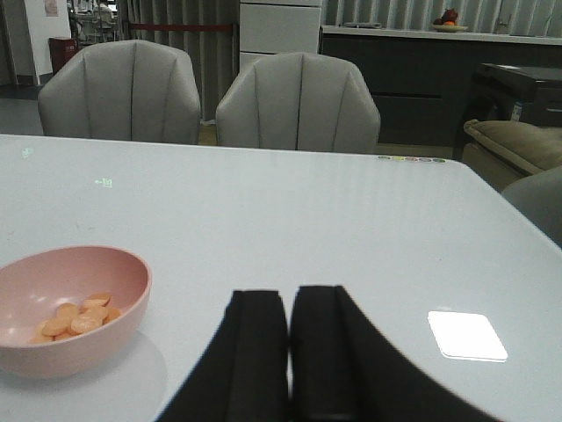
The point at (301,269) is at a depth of 49.4 cm.
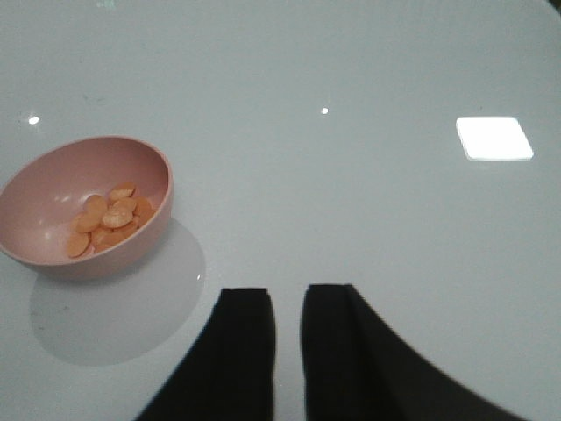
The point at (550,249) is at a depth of 35.2 cm.
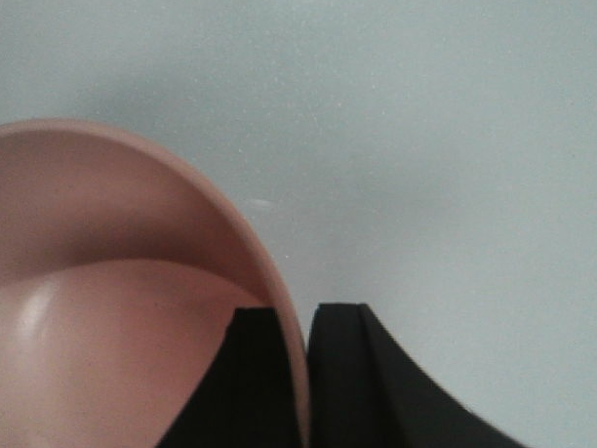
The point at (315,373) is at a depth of 9.1 cm.
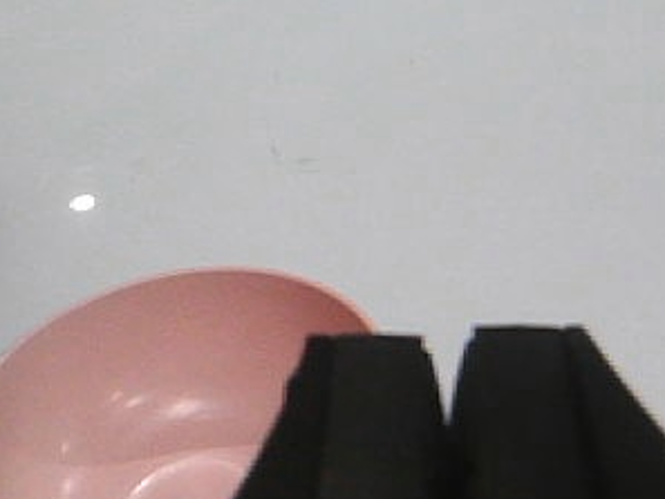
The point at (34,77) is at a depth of 71.4 cm.
